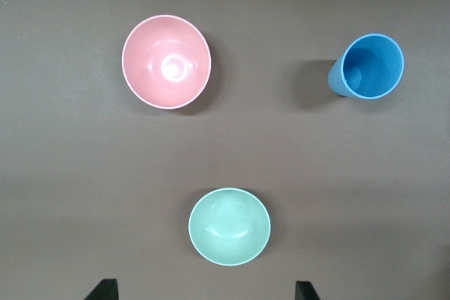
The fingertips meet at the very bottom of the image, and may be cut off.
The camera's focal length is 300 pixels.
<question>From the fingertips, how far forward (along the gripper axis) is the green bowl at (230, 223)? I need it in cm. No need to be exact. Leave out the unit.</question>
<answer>38</answer>
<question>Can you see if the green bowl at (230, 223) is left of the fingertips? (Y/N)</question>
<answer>N</answer>
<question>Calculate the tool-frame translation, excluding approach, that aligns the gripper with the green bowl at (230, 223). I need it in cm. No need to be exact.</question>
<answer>2 to the right, then 7 down</answer>
